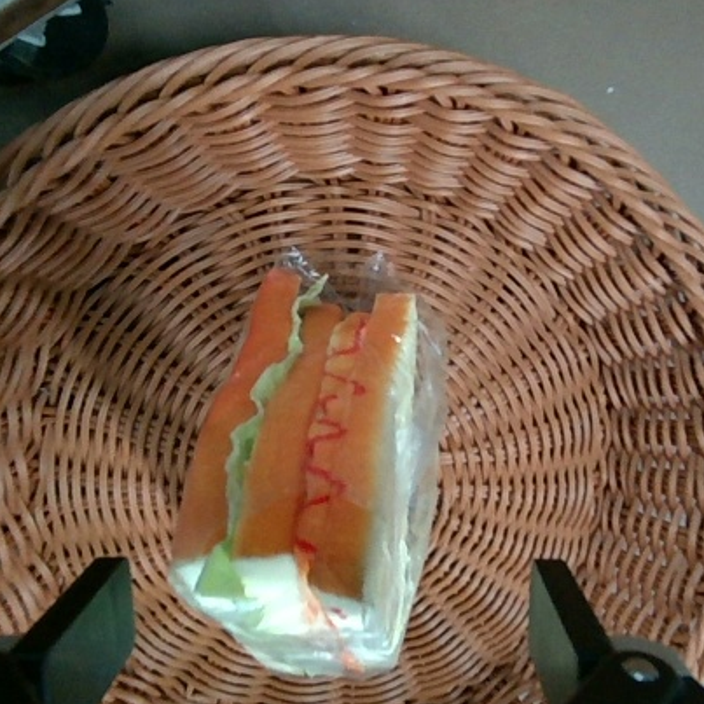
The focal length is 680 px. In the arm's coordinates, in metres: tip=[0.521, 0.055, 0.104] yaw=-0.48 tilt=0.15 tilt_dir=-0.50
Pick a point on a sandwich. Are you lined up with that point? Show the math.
Sandwich: pixel (313, 469)
Where the gripper would land: (337, 571)
Error right in the picture ≈ -0.005 m
Error up in the picture ≈ 0.029 m
Picture right, in the arm's axes = (cos(yaw), sin(yaw)) = (cos(-0.48), sin(-0.48)) = (0.887, -0.462)
Picture up, in the arm's axes = (-sin(yaw), cos(yaw)) = (0.462, 0.887)
Move = error right × picture right + error up × picture up = -0.005 × (0.887, -0.462) + 0.029 × (0.462, 0.887) = (0.009, 0.028) m
Target = tip + move = (0.521, 0.055) + (0.009, 0.028) = (0.530, 0.083) m
Distance to move = √(0.009² + 0.028²) = 0.029 m
Lined up (within 0.02 m)? 0.029 ≥ 0.02, so no
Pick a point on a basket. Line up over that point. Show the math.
Basket: pixel (612, 365)
Where the gripper would land: (337, 571)
Error right in the picture ≈ 0.113 m
Error up in the picture ≈ 0.030 m
Picture right, in the arm's axes = (cos(yaw), sin(yaw)) = (cos(-0.48), sin(-0.48)) = (0.887, -0.462)
Picture up, in the arm's axes = (-sin(yaw), cos(yaw)) = (0.462, 0.887)
Move = error right × picture right + error up × picture up = 0.113 × (0.887, -0.462) + 0.030 × (0.462, 0.887) = (0.114, -0.026) m
Target = tip + move = (0.521, 0.055) + (0.114, -0.026) = (0.635, 0.029) m
Distance to move = √(0.114² + (-0.026)²) = 0.117 m
Lined up before moving (within 0.02 m)? 0.117 ≥ 0.02, so no
